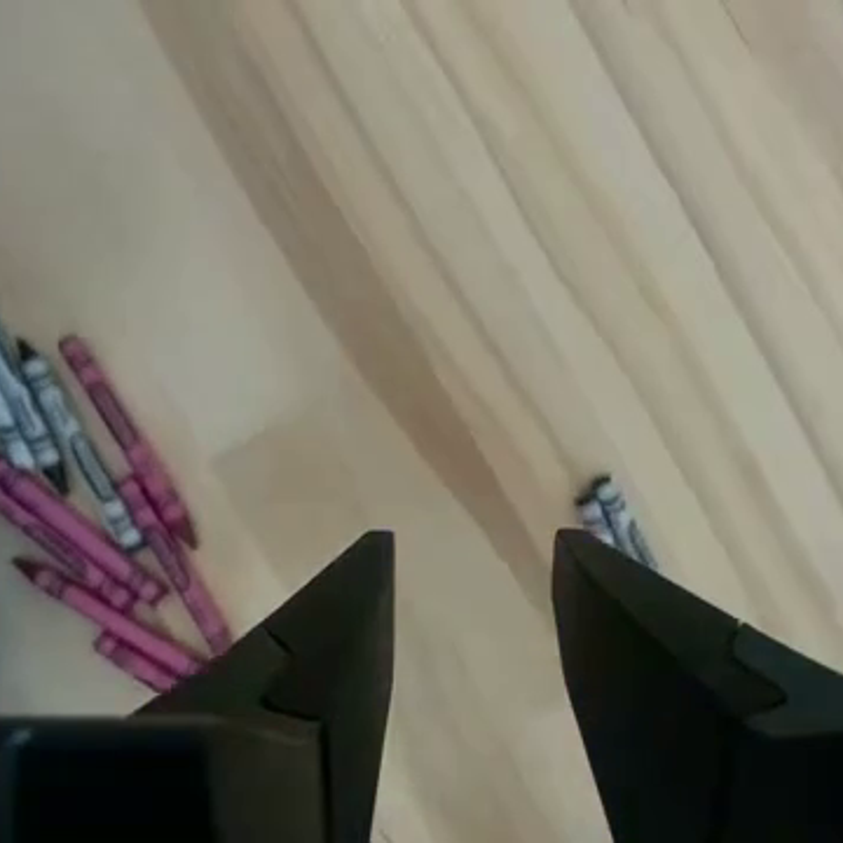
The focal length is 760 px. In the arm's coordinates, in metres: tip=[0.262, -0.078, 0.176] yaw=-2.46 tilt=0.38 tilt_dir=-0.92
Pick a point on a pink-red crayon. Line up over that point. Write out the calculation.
Pink-red crayon: at (151, 471)
Going straight down, the gripper lands at: (428, 485)
Gap right in the picture ≈ -0.104 m
Gap up in the picture ≈ 0.005 m
Picture right, in the arm's axes = (cos(yaw), sin(yaw)) = (cos(-2.46), sin(-2.46)) = (-0.777, -0.630)
Picture up, in the arm's axes = (-sin(yaw), cos(yaw)) = (0.630, -0.777)
Move = gap right × picture right + gap up × picture up = -0.104 × (-0.777, -0.630) + 0.005 × (0.630, -0.777) = (0.084, 0.062) m
Target = tip + move = (0.262, -0.078) + (0.084, 0.062) = (0.346, -0.016) m
Distance to move = √(0.084² + 0.062²) = 0.104 m
Already lined up (within 0.02 m)? 0.104 ≥ 0.02, so no
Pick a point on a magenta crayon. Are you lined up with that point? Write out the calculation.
Magenta crayon: at (22, 483)
Going straight down, the gripper lands at: (428, 485)
Gap right in the picture ≈ -0.151 m
Gap up in the picture ≈ 0.001 m
Picture right, in the arm's axes = (cos(yaw), sin(yaw)) = (cos(-2.46), sin(-2.46)) = (-0.777, -0.630)
Picture up, in the arm's axes = (-sin(yaw), cos(yaw)) = (0.630, -0.777)
Move = gap right × picture right + gap up × picture up = -0.151 × (-0.777, -0.630) + 0.001 × (0.630, -0.777) = (0.118, 0.094) m
Target = tip + move = (0.262, -0.078) + (0.118, 0.094) = (0.380, 0.016) m
Distance to move = √(0.118² + 0.094²) = 0.151 m
Lined up (within 0.02 m)? 0.151 ≥ 0.02, so no
